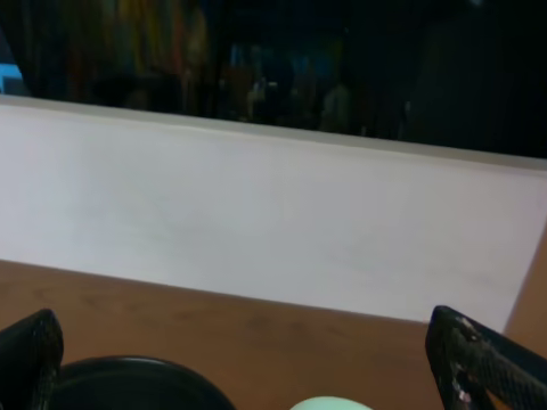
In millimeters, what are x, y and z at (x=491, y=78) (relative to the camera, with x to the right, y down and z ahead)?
(401, -235, 720)

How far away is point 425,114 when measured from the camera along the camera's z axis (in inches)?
29.11

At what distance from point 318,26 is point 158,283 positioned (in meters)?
0.628

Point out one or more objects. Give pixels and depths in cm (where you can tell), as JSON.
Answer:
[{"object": "pale wall", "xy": [217, 195], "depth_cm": 75.9}, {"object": "plates", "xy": [325, 403]}]

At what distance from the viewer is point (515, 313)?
83.4 cm

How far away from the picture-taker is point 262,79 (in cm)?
72.1

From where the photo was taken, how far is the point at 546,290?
758mm

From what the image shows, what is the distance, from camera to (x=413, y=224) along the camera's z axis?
0.784 meters

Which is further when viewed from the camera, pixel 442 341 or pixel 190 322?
pixel 190 322

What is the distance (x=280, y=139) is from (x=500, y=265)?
0.528 metres

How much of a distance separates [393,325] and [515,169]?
39.6cm

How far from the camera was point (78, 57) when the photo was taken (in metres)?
0.707

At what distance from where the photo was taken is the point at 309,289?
0.828 metres

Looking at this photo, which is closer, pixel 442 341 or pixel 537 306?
pixel 442 341

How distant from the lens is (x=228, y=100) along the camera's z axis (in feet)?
2.405

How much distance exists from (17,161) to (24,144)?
43 mm

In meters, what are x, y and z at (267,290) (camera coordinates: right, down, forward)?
(-0.016, 0.192, 0.828)

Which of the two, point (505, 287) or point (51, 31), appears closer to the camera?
point (51, 31)
